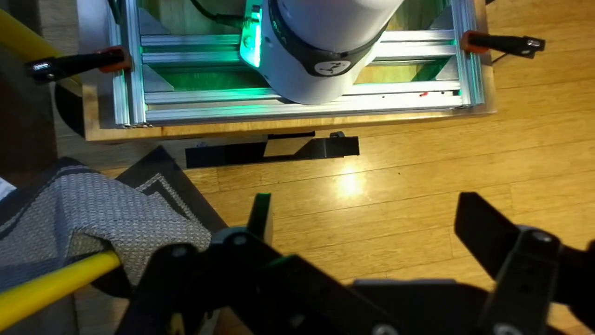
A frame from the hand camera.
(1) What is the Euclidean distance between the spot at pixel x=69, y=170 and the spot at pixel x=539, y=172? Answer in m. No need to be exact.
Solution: 1.82
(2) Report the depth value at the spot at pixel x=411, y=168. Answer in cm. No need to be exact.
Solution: 139
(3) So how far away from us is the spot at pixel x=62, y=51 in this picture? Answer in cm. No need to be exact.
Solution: 124
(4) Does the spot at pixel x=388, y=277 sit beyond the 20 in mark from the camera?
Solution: Yes.
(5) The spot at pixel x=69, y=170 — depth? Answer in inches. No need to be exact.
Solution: 45
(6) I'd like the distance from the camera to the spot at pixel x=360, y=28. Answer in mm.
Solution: 291
